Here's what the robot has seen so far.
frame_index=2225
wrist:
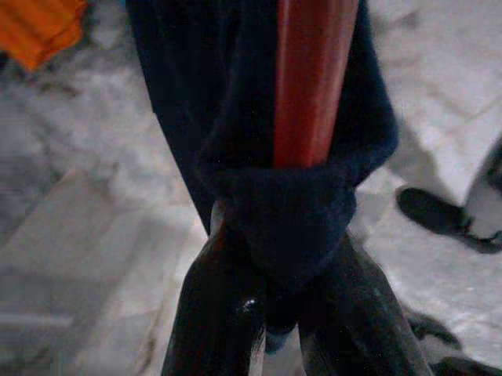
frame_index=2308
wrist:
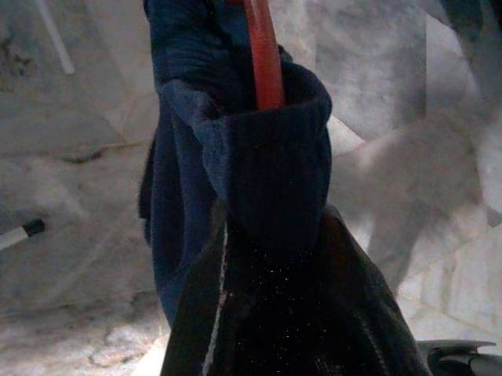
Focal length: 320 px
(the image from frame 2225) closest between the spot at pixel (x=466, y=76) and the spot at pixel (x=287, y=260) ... spot at pixel (x=287, y=260)
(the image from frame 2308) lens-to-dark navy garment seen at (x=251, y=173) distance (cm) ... 5.9
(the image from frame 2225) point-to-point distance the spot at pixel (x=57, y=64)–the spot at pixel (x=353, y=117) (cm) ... 107.0
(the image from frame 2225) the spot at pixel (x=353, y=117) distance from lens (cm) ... 6.3
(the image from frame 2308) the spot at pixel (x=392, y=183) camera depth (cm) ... 77.0
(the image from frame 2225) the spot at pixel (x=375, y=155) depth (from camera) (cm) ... 6.0
